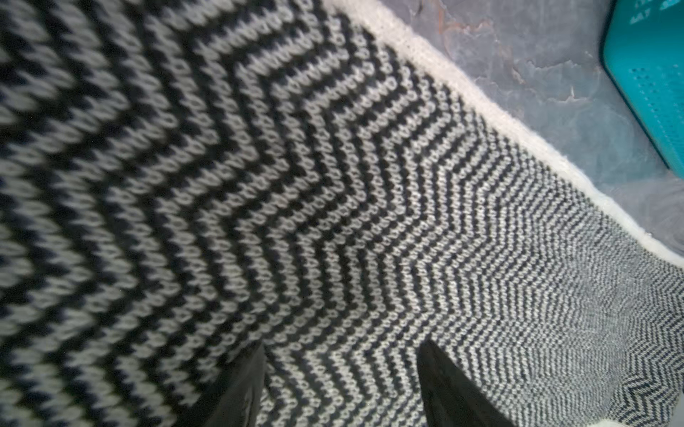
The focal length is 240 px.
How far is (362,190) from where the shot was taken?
105 mm

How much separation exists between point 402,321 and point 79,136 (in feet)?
0.469

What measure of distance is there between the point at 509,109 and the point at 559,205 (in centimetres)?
9.7

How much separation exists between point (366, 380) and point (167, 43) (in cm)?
15.3

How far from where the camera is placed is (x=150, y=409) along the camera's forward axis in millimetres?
82

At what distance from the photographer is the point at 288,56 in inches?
3.28

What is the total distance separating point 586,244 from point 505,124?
0.551ft

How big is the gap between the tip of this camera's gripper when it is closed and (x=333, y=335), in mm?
16

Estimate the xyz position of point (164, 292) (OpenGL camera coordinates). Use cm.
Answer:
(-5.8, -2.4, -7.8)

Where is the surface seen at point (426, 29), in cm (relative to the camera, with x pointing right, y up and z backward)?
(3.9, 7.7, -10.6)

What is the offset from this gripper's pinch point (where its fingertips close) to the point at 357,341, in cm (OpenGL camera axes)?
(0.9, -0.8, -2.2)

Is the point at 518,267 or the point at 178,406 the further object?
the point at 518,267

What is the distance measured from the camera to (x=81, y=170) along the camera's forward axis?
6.5 centimetres

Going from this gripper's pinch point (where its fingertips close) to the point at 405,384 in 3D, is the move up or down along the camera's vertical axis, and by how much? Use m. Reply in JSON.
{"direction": "down", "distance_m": 0.041}

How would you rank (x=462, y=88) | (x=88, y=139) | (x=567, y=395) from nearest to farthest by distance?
(x=88, y=139)
(x=462, y=88)
(x=567, y=395)

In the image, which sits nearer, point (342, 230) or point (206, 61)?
point (206, 61)

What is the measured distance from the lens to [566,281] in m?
0.209

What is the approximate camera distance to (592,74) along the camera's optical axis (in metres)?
0.175

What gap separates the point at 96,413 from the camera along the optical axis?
75 mm

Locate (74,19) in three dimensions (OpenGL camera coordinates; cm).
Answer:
(-6.7, 4.6, -6.0)

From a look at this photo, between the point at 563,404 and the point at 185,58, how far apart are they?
0.418 metres

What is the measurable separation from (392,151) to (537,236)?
147mm

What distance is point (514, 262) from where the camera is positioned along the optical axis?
169 millimetres

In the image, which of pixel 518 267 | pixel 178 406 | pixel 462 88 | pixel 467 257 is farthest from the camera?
pixel 518 267

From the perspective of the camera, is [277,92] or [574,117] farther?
[574,117]

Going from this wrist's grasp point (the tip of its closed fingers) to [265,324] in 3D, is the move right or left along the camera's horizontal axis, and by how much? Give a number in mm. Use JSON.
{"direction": "left", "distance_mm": 30}

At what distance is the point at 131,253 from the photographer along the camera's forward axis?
73 millimetres
